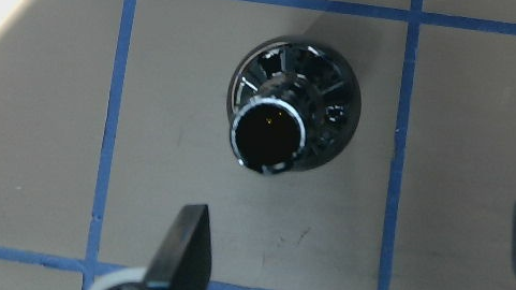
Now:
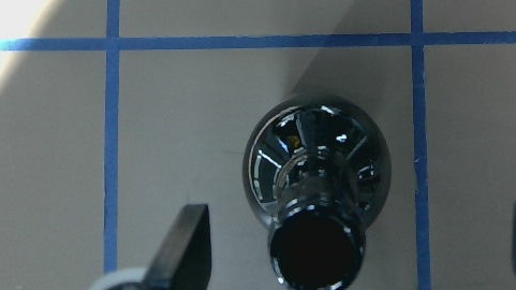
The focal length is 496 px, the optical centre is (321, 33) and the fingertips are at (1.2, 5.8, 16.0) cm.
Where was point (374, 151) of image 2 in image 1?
[348, 98]
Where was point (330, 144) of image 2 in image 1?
[309, 77]
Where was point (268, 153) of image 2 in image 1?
[251, 80]
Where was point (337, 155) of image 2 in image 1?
[312, 86]
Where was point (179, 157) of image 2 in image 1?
[179, 93]
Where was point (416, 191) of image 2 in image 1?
[393, 159]
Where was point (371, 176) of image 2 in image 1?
[340, 116]
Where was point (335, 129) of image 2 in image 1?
[316, 67]
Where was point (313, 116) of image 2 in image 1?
[298, 53]
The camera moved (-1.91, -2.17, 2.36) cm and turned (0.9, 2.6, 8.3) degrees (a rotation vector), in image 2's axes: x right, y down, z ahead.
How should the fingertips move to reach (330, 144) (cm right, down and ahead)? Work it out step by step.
In image 1: (309, 77)
Lens distortion: small
With the camera's turn undone = (309, 77) rotated by (-0.9, -2.6, -8.3) degrees = (294, 88)
Parallax in y = 88 − 144 = -56 px
Pixels from centre = 88 − 33 = 55 px
Depth = (focal length × move down − pixels from centre × move ahead) / parallax = (496 × (-2.17) − 55 × 2.36) / (-56) = (-1076.32 − 129.8) / (-56) = -1206.12 / (-56) = 21.5 cm
Right of the camera = (x − centre x) × depth / focal length = (330 − 321) × 21.5 / 496 = 0.4 cm
Down from the camera = (y − centre y) × depth / focal length = (144 − 33) × 21.5 / 496 = 4.8 cm
From the fingertips = (right, down, depth) − fingertips = (0.4, 4.8, 21.5) − (1.2, 5.8, 16.0) = (-0.8, -1.0, 5.5) cm
Between the fingers? no
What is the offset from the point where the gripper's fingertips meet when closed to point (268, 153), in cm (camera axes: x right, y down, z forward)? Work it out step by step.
In image 1: (251, 80)
Lens distortion: small
With the camera's turn undone = (251, 80) rotated by (-0.9, -2.6, -8.3) degrees = (236, 100)
Parallax in y = 100 − 153 = -53 px
Pixels from centre = 100 − 33 = 67 px
Depth = (focal length × move down − pixels from centre × move ahead) / parallax = (496 × (-2.17) − 67 × 2.36) / (-53) = (-1076.32 − 158.12) / (-53) = -1234.44 / (-53) = 23.3 cm
Right of the camera = (x − centre x) × depth / focal length = (268 − 321) × 23.3 / 496 = -2.5 cm
Down from the camera = (y − centre y) × depth / focal length = (153 − 33) × 23.3 / 496 = 5.6 cm
From the fingertips = (right, down, depth) − fingertips = (-2.5, 5.6, 23.3) − (1.2, 5.8, 16.0) = (-3.7, -0.2, 7.3) cm
Between the fingers? no
